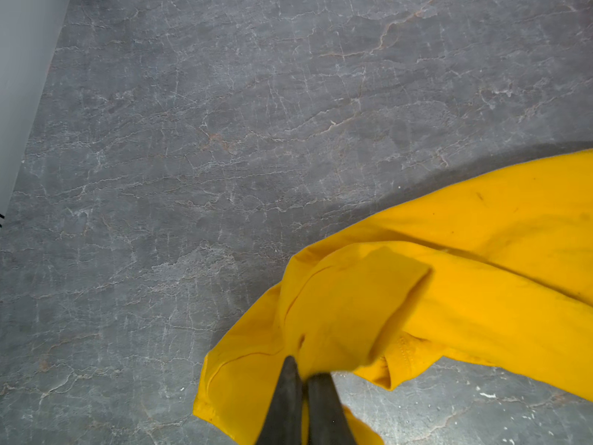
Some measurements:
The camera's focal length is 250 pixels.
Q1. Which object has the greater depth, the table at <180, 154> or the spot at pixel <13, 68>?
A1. The spot at pixel <13, 68>.

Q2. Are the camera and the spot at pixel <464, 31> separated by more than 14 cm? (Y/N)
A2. Y.

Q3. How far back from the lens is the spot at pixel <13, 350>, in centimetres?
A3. 28.7 cm.

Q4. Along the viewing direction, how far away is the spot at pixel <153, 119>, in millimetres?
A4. 330 mm.

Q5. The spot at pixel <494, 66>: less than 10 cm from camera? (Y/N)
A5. N.

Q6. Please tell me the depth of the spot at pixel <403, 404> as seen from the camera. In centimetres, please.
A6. 23.3 cm.

